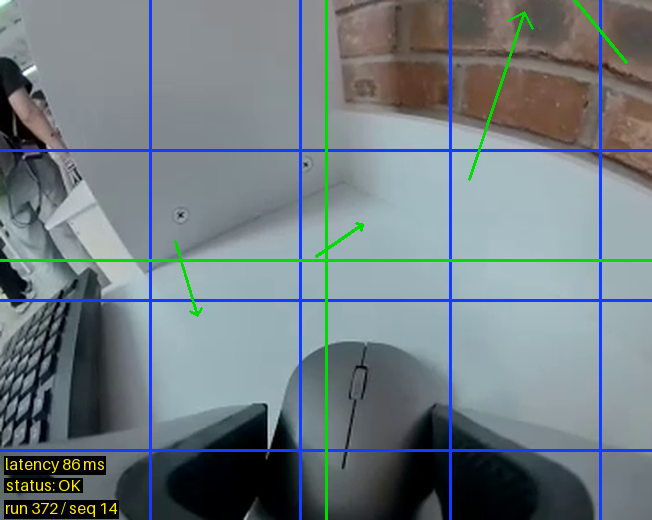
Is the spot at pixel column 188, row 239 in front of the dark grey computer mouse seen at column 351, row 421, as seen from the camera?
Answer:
No
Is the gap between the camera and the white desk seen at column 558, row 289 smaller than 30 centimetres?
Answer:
Yes
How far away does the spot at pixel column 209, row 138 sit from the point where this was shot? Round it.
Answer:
About 21 centimetres
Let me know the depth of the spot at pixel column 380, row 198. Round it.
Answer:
About 25 centimetres
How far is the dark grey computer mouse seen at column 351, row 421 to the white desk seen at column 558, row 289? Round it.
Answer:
About 15 centimetres
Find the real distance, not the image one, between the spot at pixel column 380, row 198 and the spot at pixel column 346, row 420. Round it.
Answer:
About 21 centimetres
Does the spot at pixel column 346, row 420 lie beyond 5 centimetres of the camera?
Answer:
Yes
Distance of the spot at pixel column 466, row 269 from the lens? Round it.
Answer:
About 17 centimetres
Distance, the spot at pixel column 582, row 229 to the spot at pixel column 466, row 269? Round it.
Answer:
About 8 centimetres
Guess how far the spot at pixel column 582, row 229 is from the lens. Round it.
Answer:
About 11 centimetres
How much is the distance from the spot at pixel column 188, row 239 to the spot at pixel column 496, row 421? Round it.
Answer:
About 26 centimetres
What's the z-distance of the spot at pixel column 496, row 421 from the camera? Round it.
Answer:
About 6 centimetres
